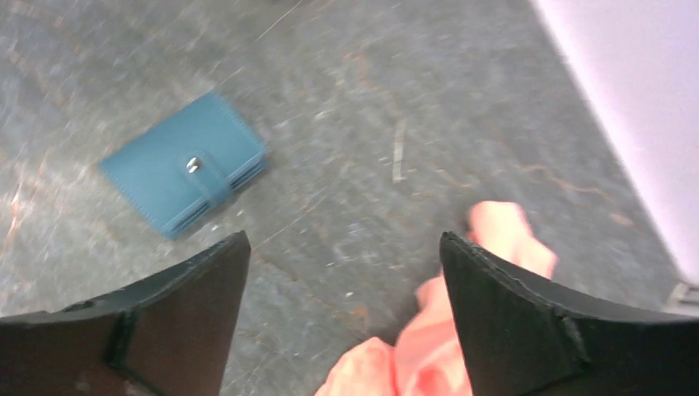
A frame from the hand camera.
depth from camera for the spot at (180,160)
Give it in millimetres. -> 270 millimetres, roughly.
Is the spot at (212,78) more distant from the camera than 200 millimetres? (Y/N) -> Y
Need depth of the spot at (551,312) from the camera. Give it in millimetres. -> Its depth is about 70 millimetres.
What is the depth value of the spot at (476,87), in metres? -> Around 0.428 metres.
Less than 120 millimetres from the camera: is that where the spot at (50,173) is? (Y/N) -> N
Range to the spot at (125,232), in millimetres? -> It's roughly 276 millimetres from the lens.
